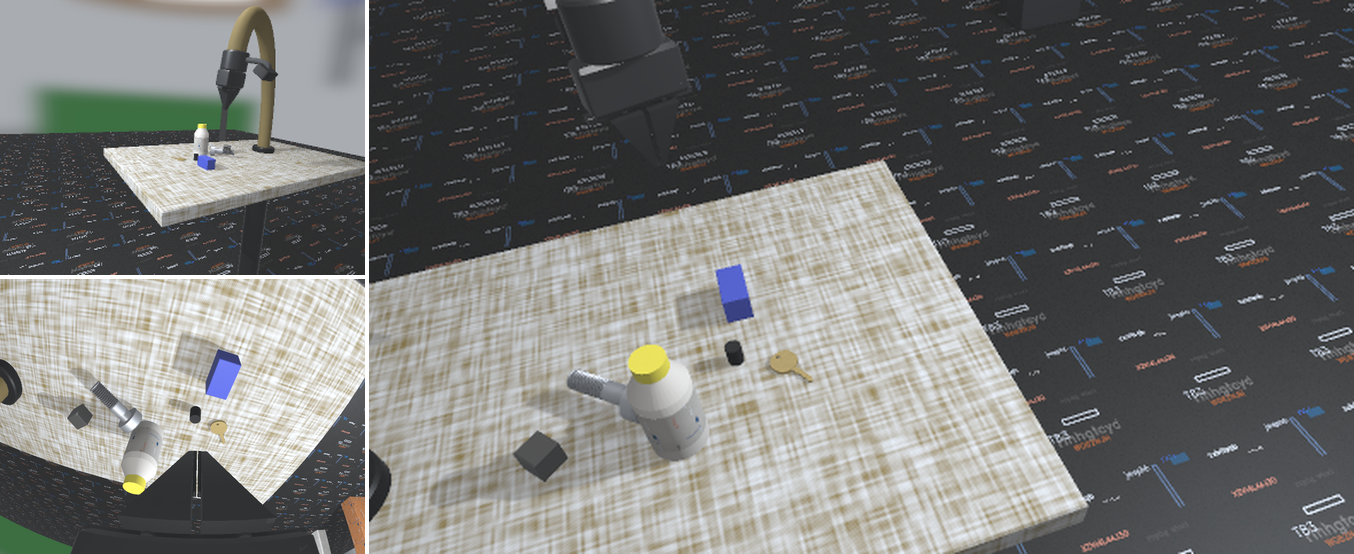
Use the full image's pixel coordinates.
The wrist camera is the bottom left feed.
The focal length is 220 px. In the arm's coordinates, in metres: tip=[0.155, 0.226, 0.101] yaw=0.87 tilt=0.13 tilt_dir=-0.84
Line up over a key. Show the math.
Key: at (219, 428)
Spot straight below the gripper: (201, 346)
Offset right in the picture: about 0.031 m
Offset up in the picture: about -0.132 m
Picture right, in the arm's axes = (cos(yaw), sin(yaw)) = (cos(0.87), sin(0.87)) = (0.645, 0.764)
Picture up, in the arm's axes = (-sin(yaw), cos(yaw)) = (-0.764, 0.645)
Move = offset right * picture right + offset up * picture up = 0.031 * (0.645, 0.764) + (-0.132) * (-0.764, 0.645) = (0.121, -0.061) m
New position = tip + move = (0.155, 0.226) + (0.121, -0.061) = (0.276, 0.165) m
Length of the move = sqrt(0.121^2 + (-0.061)^2) = 0.136 m
Lined up before moving (within 0.02 m)? 0.136 >= 0.02, so no
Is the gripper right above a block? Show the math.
Block: at (222, 374)
Spot straight below the gripper: (201, 346)
Offset right in the picture: about 0.027 m
Offset up in the picture: about -0.022 m
Picture right, in the arm's axes = (cos(yaw), sin(yaw)) = (cos(0.87), sin(0.87)) = (0.645, 0.764)
Picture up, in the arm's axes = (-sin(yaw), cos(yaw)) = (-0.764, 0.645)
Move = offset right * picture right + offset up * picture up = 0.027 * (0.645, 0.764) + (-0.022) * (-0.764, 0.645) = (0.034, 0.006) m
New position = tip + move = (0.155, 0.226) + (0.034, 0.006) = (0.189, 0.232) m
Length of the move = sqrt(0.034^2 + 0.006^2) = 0.035 m
Lined up (within 0.02 m)? 0.035 >= 0.02, so no
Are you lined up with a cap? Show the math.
Cap: at (195, 415)
Spot straight below the gripper: (201, 346)
Offset right in the picture: about -0.006 m
Offset up in the picture: about -0.092 m
Picture right, in the arm's axes = (cos(yaw), sin(yaw)) = (cos(0.87), sin(0.87)) = (0.645, 0.764)
Picture up, in the arm's axes = (-sin(yaw), cos(yaw)) = (-0.764, 0.645)
Move = offset right * picture right + offset up * picture up = -0.006 * (0.645, 0.764) + (-0.092) * (-0.764, 0.645) = (0.066, -0.064) m
New position = tip + move = (0.155, 0.226) + (0.066, -0.064) = (0.221, 0.162) m
Length of the move = sqrt(0.066^2 + (-0.064)^2) = 0.092 m
Lined up (within 0.02 m)? 0.092 >= 0.02, so no
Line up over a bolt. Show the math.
Bolt: at (118, 409)
Spot straight below the gripper: (201, 346)
Offset right in the picture: about -0.115 m
Offset up in the picture: about -0.079 m
Picture right, in the arm's axes = (cos(yaw), sin(yaw)) = (cos(0.87), sin(0.87)) = (0.645, 0.764)
Picture up, in the arm's axes = (-sin(yaw), cos(yaw)) = (-0.764, 0.645)
Move = offset right * picture right + offset up * picture up = -0.115 * (0.645, 0.764) + (-0.079) * (-0.764, 0.645) = (-0.014, -0.139) m
New position = tip + move = (0.155, 0.226) + (-0.014, -0.139) = (0.141, 0.087) m
Length of the move = sqrt((-0.014)^2 + (-0.139)^2) = 0.140 m
Lined up before moving (within 0.02 m)? 0.140 >= 0.02, so no
